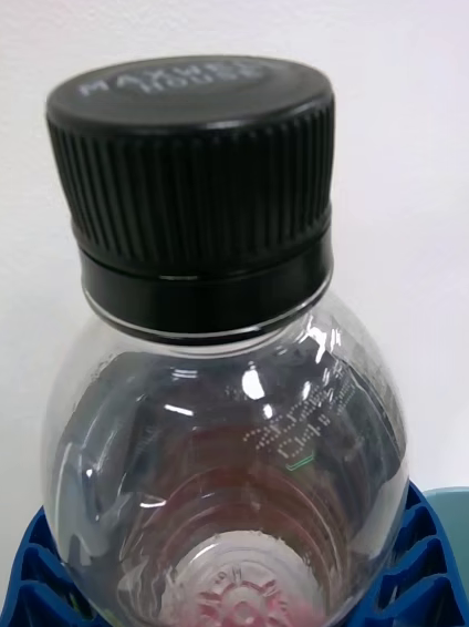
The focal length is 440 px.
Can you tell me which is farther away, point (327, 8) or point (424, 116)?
point (424, 116)
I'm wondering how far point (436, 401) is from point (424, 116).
24.7 cm
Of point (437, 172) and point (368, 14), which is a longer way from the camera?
point (437, 172)
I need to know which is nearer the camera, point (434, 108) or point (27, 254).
point (27, 254)
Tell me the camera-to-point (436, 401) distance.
39.9 cm
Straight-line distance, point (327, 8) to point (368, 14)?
2.8 cm
